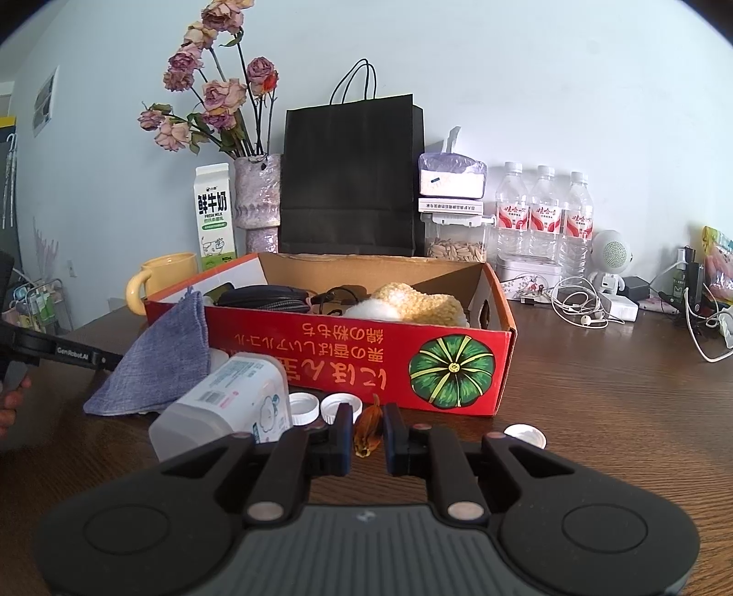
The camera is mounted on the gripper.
Is the spot at pixel (342, 137) at less than 700mm from the camera?
Answer:
Yes.
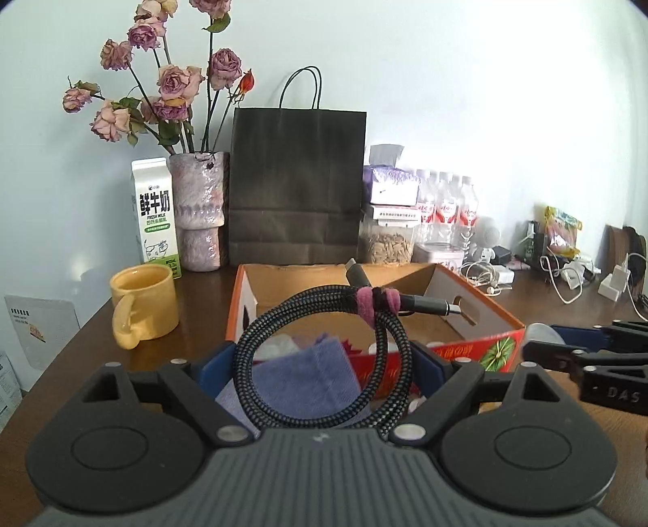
Is the spot at pixel (234, 261) at less than 440mm from the camera?
Answer:
No.
